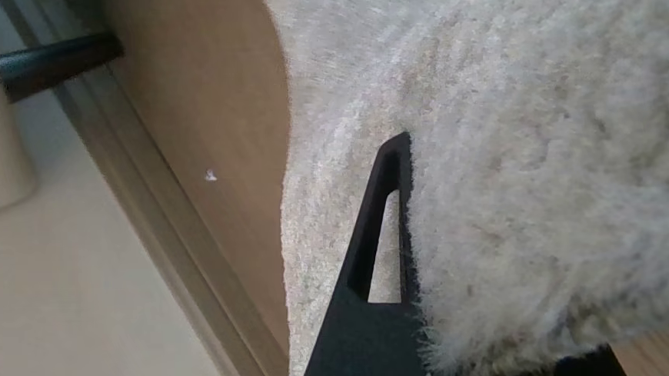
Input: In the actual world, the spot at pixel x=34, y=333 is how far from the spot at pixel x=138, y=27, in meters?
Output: 0.345
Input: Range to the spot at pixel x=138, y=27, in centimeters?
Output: 56.9
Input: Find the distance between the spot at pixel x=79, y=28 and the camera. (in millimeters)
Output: 685
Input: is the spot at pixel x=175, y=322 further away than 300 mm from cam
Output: yes
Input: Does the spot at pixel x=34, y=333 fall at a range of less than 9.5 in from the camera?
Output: no
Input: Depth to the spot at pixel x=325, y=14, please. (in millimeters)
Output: 225
